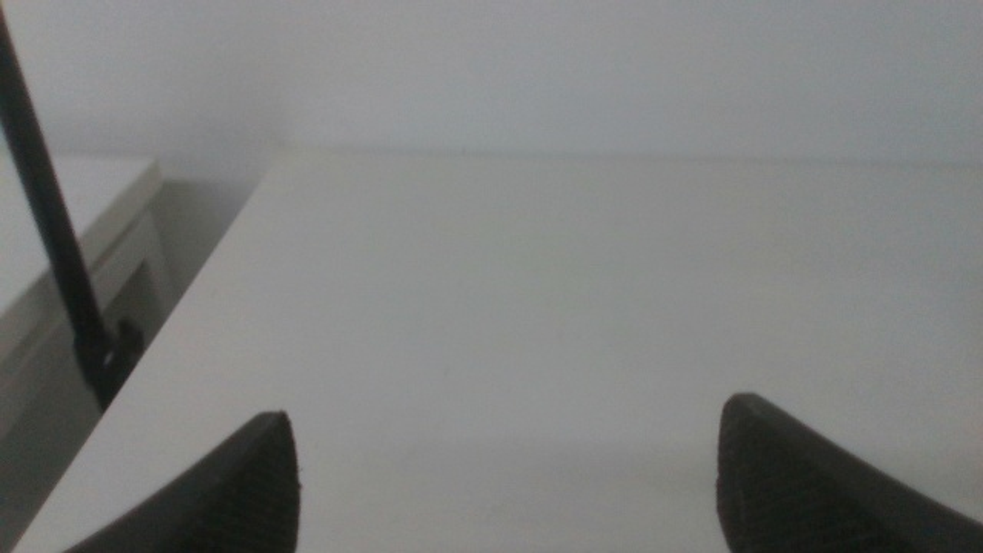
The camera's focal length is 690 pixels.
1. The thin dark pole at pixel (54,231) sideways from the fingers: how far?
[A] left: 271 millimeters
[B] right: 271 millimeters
A
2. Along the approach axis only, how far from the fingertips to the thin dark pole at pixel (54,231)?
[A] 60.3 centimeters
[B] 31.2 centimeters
B
